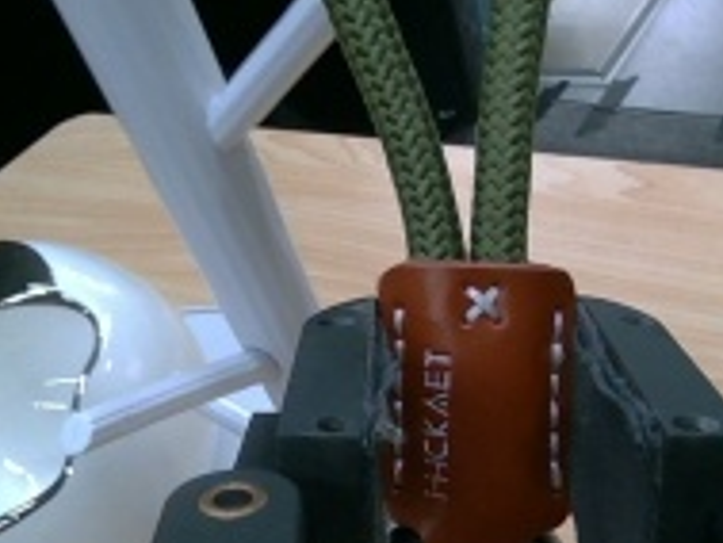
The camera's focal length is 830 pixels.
1. Please tell me the depth of pixel (181, 170) as seen from the camera.
Options: 25 cm | 15 cm
15 cm
2. Less than 4 cm between the lens and pixel (529, 334)?
Options: Yes | No
No
3. What depth would a depth sensor at the camera report for pixel (487, 449)?
Options: 5 cm | 3 cm | 9 cm | 1 cm
9 cm
4. How far does pixel (197, 36) lie from the point of view of this shot?
Options: 14 cm | 28 cm
14 cm
5. the camera and pixel (403, 376) more than 4.3 cm apart?
Options: Yes | No
Yes
6. Camera-to-pixel (487, 349) range?
Options: 9 cm | 6 cm | 4 cm | 3 cm
9 cm
7. how far away is pixel (319, 185) from the camera in this shot
Options: 152 cm | 49 cm | 86 cm
49 cm
